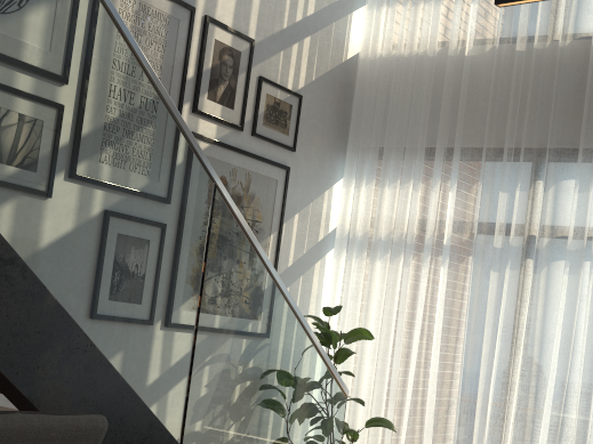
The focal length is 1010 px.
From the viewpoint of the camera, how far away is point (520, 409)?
531cm

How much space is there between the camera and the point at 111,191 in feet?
10.2

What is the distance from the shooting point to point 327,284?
20.5 feet

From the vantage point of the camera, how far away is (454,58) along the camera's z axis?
5873 millimetres

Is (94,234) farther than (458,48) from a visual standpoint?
No

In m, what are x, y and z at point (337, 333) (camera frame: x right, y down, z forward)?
(0.24, 0.64, 5.75)

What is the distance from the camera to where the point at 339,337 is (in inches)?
232

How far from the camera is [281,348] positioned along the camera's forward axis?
388cm

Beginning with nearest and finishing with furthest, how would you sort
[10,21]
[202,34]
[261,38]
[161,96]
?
[10,21] → [161,96] → [202,34] → [261,38]

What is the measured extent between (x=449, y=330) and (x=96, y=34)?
3218 mm

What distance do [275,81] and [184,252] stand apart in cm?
250

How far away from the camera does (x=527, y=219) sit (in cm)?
553

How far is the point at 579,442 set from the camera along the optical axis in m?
5.10

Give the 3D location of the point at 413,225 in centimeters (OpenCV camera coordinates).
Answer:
(67, 2, 584)

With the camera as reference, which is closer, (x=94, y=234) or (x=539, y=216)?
(x=94, y=234)

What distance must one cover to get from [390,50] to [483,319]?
1732 mm

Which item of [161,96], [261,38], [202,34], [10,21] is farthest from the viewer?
[261,38]

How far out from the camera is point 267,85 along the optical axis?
5647 mm

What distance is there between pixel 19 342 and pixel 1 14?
88 cm

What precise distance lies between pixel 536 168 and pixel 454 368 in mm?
1219

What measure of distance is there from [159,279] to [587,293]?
2.75 metres

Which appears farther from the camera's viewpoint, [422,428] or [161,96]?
[422,428]

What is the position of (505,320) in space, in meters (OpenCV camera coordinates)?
(1.14, 0.54, 5.48)
